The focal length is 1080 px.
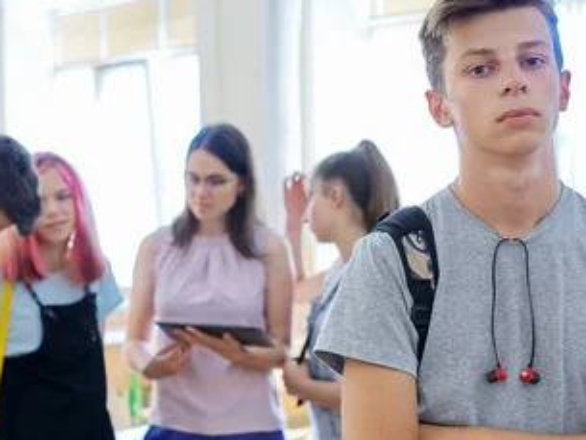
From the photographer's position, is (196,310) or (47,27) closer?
(196,310)

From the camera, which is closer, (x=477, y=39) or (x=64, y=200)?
(x=477, y=39)

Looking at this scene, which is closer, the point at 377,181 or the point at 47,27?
the point at 377,181

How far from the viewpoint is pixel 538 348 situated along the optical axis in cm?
123

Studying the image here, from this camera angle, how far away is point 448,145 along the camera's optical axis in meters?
6.03

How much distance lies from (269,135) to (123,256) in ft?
7.41

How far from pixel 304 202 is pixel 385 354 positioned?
236 cm

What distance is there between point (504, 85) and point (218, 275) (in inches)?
64.6

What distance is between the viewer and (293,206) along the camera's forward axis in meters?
3.57

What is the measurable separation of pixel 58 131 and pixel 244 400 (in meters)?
6.21

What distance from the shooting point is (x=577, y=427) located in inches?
49.7

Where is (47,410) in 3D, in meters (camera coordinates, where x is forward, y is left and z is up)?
(2.43, 0.56, -0.43)

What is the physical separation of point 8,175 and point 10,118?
256 inches

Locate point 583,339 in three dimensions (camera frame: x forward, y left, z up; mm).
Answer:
(1252, -332, -137)

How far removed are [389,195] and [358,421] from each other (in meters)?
1.52

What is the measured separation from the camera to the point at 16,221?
2.19m

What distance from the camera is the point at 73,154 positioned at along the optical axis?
8440 mm

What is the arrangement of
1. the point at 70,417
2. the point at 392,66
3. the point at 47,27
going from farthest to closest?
the point at 47,27 → the point at 392,66 → the point at 70,417

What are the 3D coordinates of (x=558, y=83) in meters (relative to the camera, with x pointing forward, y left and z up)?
(1.28, -0.31, 0.16)

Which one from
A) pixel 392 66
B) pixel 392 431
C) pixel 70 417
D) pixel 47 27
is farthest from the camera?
pixel 47 27

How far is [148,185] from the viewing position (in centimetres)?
796

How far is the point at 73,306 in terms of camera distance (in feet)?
8.23

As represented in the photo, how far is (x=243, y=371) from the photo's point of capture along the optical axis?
2.70m
